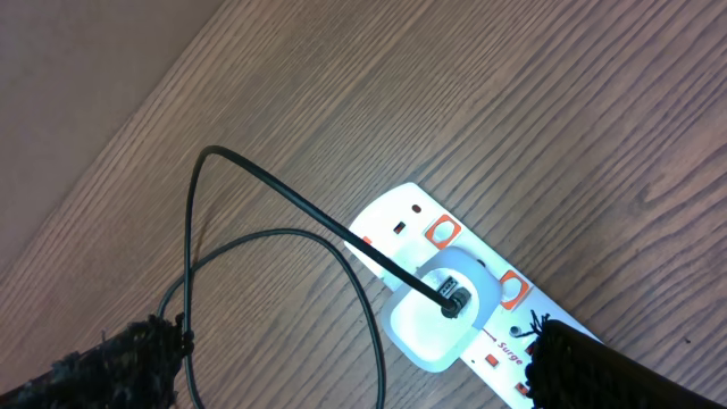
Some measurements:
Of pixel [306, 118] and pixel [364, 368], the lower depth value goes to pixel [364, 368].
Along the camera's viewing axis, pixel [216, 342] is 0.308 metres out.
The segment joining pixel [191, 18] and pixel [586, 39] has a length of 0.334 metres.
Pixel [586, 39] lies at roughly 0.256 metres from the camera.
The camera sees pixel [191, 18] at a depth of 0.343 metres.
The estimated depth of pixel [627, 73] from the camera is 0.246 metres.
